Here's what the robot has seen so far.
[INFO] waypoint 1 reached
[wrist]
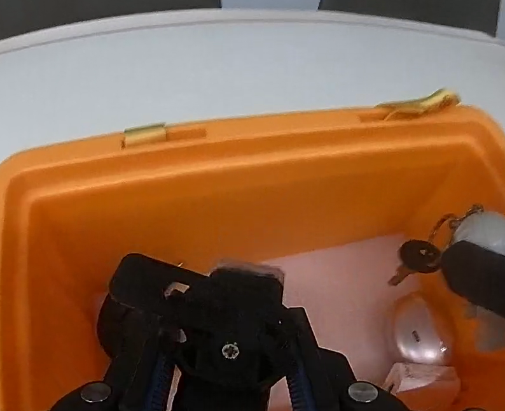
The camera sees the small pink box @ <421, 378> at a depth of 22 centimetres.
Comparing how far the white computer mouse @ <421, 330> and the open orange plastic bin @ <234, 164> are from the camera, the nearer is the open orange plastic bin.
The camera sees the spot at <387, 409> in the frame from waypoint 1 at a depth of 7 centimetres.
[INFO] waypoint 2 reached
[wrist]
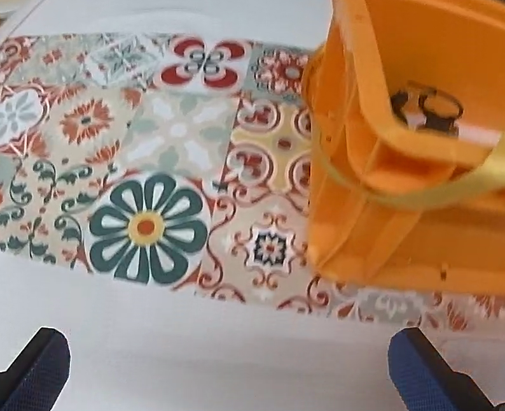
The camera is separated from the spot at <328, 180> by 23 centimetres.
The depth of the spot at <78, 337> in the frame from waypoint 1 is 20 centimetres.
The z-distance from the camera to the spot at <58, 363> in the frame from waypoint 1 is 16 centimetres.
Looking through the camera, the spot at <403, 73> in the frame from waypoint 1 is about 48 centimetres away.
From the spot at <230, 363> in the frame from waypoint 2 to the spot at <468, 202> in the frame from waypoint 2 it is 17 centimetres.
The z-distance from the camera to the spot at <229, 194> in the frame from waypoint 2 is 30 centimetres.
